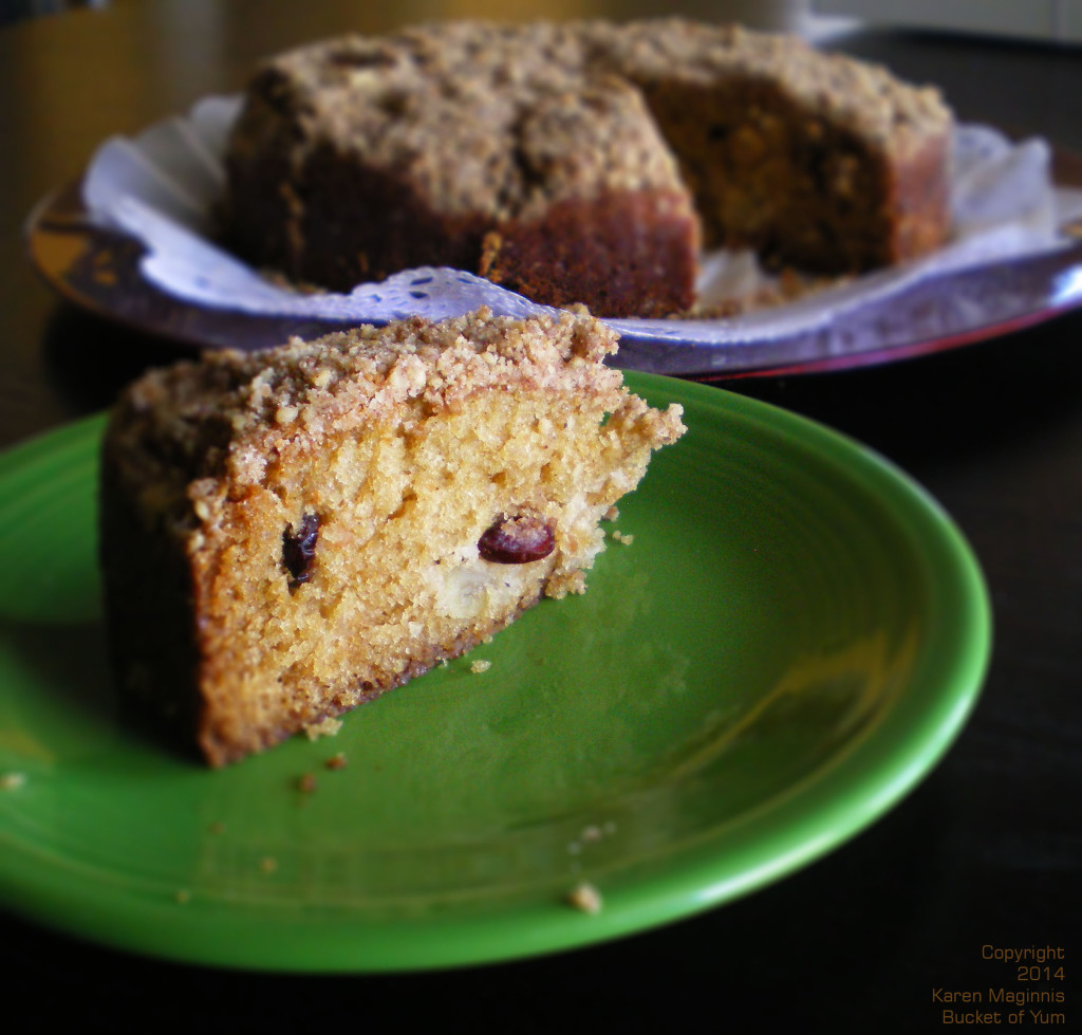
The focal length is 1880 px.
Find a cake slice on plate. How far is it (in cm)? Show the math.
Location: (352, 513)
Endpoints: (109, 622), (676, 409)
Apparent size = sqrt((676 - 109)^2 + (622 - 409)^2) = 606 px
Physical size: about 10.0 cm
Depth = focal length * physical size / apparent size = 1880 * 10.0 / 606 = 31.0 cm
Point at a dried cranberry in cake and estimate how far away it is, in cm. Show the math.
Location: (516, 540)
Endpoints: (478, 546), (555, 535)
Apparent size = sqrt((555 - 478)^2 + (546 - 535)^2) = 78 px
Physical size: about 1.4 cm
Depth = focal length * physical size / apparent size = 1880 * 1.4 / 78 = 33.7 cm
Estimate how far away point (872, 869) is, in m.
0.300
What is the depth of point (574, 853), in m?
0.261
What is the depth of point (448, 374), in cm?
30.0
